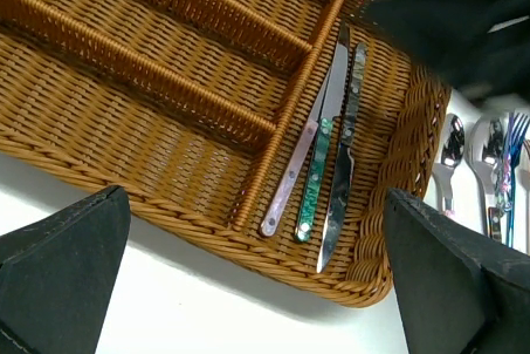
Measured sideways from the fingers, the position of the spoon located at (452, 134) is 7 inches right.
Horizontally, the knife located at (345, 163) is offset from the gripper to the right.
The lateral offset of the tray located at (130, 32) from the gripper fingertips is 5 inches left.
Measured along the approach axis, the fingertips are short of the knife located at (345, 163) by 7 inches.
